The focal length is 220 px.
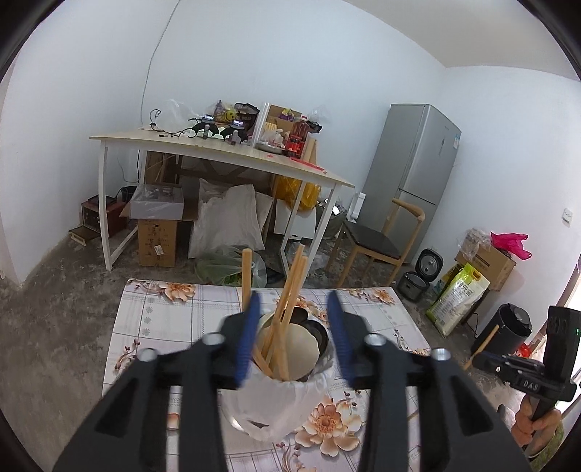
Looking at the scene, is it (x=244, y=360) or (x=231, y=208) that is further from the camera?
(x=231, y=208)

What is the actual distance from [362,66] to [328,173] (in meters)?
1.763

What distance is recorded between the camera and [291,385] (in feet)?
0.528

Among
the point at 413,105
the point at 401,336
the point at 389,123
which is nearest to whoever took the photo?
the point at 401,336

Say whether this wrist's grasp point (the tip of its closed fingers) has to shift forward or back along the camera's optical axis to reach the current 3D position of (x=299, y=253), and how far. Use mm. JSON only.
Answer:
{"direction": "forward", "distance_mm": 59}

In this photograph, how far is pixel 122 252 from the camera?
3.627ft

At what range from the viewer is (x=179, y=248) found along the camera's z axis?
1352mm

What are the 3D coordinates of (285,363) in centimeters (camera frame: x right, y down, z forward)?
(-0.5, 11.0, 18.6)

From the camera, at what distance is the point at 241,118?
5.216 feet

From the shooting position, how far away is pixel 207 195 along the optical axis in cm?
128.0

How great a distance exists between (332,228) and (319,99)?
1.301m

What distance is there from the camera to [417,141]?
1.592 meters

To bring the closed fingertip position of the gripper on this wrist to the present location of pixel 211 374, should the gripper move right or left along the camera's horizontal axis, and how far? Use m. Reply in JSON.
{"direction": "left", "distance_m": 0.026}

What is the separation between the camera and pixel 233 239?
145.6 cm

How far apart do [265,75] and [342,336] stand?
2.264m

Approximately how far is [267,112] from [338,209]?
114.2 centimetres

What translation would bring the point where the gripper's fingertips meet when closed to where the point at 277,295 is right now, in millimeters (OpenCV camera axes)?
(-32, 83, 380)

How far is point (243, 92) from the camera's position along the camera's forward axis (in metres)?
1.687

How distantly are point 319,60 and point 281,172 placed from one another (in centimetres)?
172.5

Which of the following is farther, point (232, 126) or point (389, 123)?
point (389, 123)

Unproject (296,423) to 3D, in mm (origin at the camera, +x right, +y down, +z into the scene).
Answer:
(6, 195, 187)

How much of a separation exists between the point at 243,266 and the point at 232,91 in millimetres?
2136

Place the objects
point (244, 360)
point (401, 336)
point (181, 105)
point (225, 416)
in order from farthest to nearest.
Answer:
point (181, 105) → point (401, 336) → point (225, 416) → point (244, 360)

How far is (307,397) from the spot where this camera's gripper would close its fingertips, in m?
0.107

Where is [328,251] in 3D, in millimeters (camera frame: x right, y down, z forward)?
(330, 64, 1970)

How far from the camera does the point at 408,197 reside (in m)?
1.813

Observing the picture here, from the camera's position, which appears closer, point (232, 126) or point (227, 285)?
point (227, 285)
